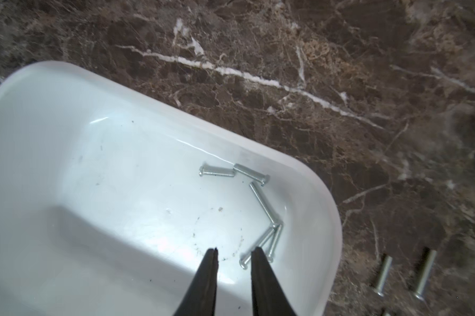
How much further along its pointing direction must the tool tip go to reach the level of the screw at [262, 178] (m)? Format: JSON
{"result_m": 0.083}
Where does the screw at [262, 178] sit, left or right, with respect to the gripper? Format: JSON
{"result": "right"}
